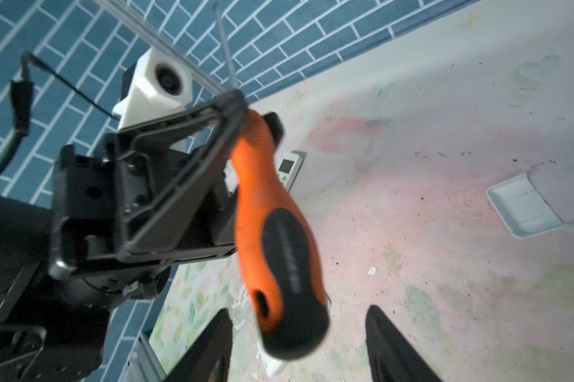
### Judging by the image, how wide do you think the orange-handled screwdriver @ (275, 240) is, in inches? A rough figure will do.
Roughly 1 in.

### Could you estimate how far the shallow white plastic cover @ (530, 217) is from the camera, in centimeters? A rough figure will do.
I'd say 22 cm.

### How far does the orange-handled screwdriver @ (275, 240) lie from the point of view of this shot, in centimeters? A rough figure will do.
8 cm, roughly.

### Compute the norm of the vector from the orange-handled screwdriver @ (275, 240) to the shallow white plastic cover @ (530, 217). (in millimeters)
It's about 266 mm.

